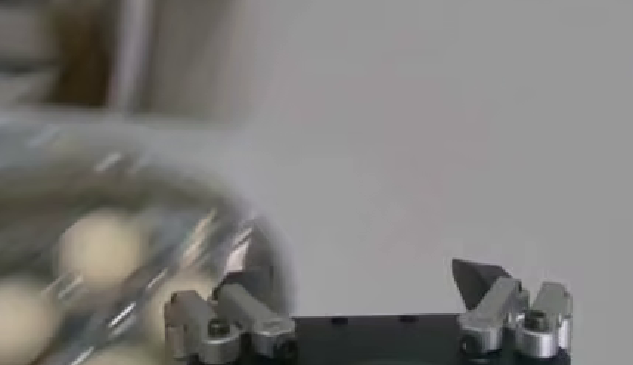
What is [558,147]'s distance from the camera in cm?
44.9

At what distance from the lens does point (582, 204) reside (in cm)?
43.2

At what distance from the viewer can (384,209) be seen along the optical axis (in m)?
0.617

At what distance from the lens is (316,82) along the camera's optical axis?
2.444 ft

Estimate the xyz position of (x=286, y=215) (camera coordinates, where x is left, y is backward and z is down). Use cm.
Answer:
(4.5, -78.2, 5.1)

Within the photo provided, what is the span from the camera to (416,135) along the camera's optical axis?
570 mm

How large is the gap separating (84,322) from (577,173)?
0.471m

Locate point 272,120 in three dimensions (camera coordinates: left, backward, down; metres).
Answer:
(0.073, -0.820, -0.104)

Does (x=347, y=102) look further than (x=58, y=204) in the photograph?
Yes

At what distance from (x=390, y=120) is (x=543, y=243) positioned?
24.2 cm

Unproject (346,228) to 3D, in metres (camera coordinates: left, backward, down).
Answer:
(-0.043, -0.684, 0.064)

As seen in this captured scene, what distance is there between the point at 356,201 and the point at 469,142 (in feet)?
0.662

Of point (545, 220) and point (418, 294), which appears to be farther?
point (418, 294)

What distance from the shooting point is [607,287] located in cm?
41.3

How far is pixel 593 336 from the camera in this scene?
418 millimetres

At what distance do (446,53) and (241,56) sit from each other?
0.463m

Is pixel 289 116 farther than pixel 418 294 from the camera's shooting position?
Yes

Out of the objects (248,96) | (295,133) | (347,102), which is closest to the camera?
(347,102)

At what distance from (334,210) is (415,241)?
0.165 meters

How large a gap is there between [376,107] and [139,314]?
367mm

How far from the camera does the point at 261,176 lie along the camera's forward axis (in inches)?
32.80

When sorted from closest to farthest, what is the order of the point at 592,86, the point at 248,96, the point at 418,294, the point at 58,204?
the point at 592,86
the point at 58,204
the point at 418,294
the point at 248,96

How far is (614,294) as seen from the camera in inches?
16.10
